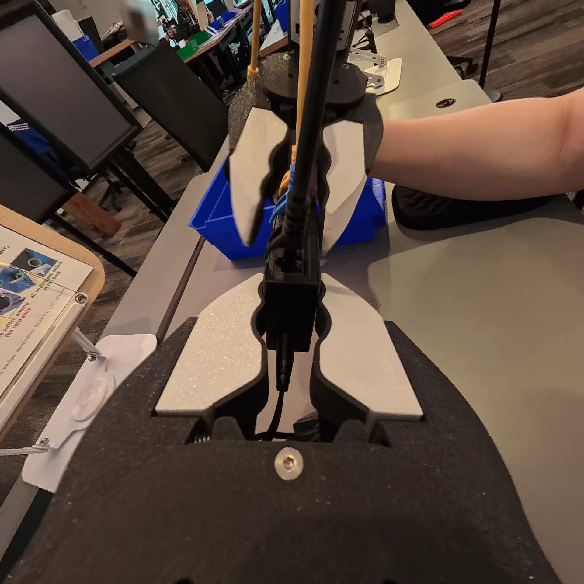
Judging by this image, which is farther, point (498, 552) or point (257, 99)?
point (257, 99)

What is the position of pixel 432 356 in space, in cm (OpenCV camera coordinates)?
(14.6, 6.6, 25.4)

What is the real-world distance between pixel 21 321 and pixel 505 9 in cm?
387.5

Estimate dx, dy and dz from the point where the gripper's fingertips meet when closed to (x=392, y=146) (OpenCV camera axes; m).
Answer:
(0.110, -0.150, 0.123)

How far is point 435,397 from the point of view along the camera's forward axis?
2.65 inches

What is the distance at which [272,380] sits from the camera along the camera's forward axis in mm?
304

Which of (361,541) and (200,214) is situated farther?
(200,214)

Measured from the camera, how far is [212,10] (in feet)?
13.87

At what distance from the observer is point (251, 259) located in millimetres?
449

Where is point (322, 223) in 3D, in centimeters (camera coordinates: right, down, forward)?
(1.7, -3.7, 13.4)

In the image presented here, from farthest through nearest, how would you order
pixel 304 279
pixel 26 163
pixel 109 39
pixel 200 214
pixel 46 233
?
pixel 109 39
pixel 26 163
pixel 200 214
pixel 46 233
pixel 304 279

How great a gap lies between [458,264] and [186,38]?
5.13 meters

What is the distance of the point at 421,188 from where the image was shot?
11.85 inches

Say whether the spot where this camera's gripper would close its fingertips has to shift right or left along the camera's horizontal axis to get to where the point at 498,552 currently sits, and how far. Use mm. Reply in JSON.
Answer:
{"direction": "right", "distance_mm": 34}

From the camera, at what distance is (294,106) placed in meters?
0.16

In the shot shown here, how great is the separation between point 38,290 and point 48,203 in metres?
0.78

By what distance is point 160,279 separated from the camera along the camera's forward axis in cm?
52.9

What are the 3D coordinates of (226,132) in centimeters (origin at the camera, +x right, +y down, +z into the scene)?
(-33.5, -81.4, 125.3)

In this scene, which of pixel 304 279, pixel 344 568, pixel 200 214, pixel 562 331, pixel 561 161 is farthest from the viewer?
pixel 200 214

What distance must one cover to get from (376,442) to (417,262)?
0.30 metres

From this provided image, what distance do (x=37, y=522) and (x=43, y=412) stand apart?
5.868 feet

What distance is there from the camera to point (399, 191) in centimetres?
37.9

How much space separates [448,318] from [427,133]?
0.20 meters

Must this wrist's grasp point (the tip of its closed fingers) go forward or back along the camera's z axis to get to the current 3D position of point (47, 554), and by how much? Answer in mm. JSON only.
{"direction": "back", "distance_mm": 103}

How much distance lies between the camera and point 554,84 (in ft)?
4.66

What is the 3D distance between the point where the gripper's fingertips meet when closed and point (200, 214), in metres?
0.34

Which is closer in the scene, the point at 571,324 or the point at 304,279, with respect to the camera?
the point at 304,279
